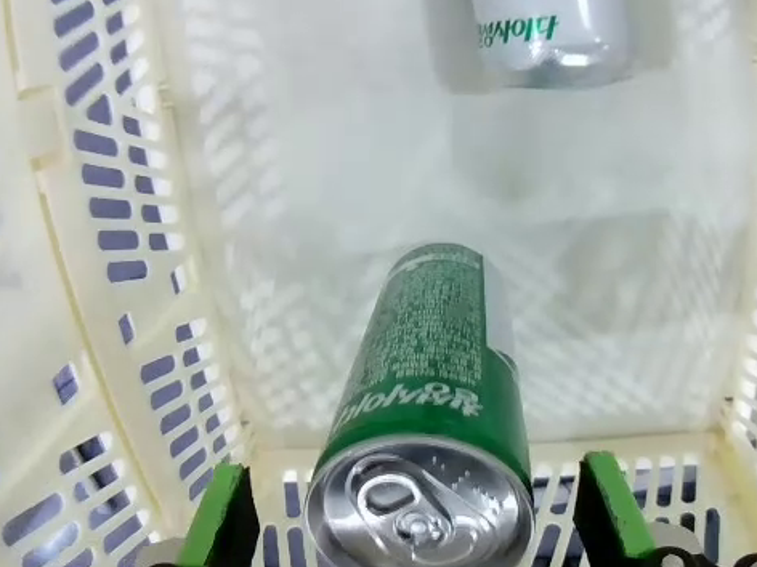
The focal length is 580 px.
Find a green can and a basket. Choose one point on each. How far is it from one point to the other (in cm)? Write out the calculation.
Green can: pixel (421, 494), depth ≈ 12.0 cm
Basket: pixel (185, 133), depth ≈ 21.7 cm
Offset in the image plane ≈ 14.6 cm
Depth offset = 21.7 − 12.0 = 9.7 cm
Straight-line distance = √(offset in the image plane² + depth offset²) = √(14.6² + 9.7²) = 17.5 cm
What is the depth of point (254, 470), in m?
0.274
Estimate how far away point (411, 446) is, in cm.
11.7
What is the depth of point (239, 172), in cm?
22.4
